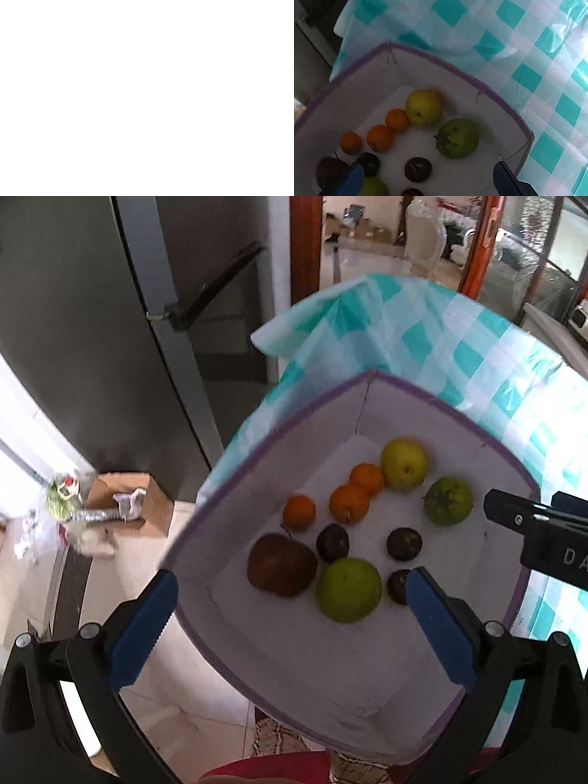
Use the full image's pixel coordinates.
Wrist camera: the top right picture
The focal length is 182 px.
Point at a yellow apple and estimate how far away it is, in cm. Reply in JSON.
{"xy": [424, 107], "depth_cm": 26.7}
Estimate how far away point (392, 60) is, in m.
0.289
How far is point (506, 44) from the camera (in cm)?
35.0
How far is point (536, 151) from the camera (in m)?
0.272
